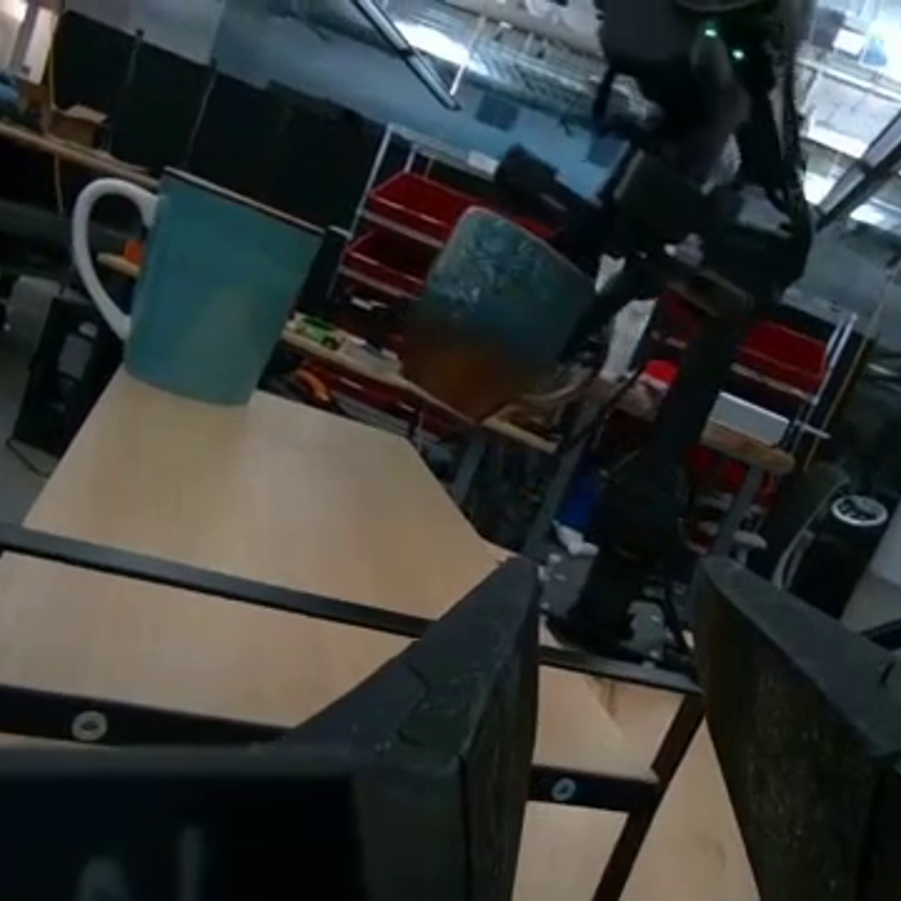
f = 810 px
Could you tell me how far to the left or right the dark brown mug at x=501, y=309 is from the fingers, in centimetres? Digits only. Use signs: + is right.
-4.1
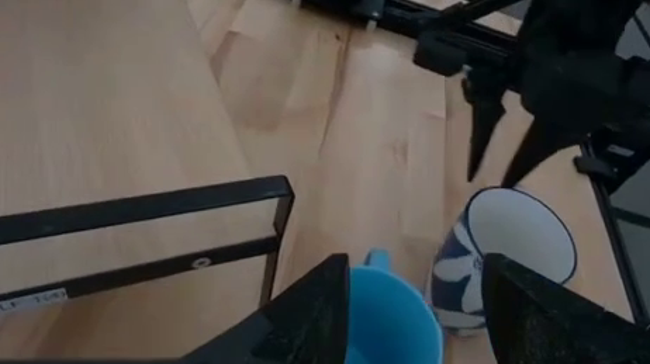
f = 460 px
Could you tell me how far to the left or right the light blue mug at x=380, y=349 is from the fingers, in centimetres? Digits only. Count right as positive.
-1.0
